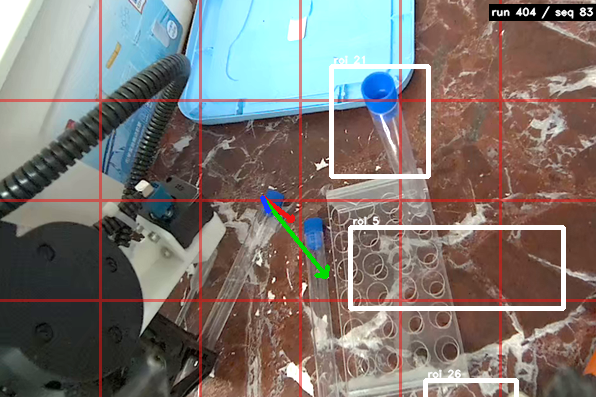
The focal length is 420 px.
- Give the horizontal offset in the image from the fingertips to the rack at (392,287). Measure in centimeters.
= 3.2 right
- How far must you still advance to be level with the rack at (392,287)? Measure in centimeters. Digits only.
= 17.3
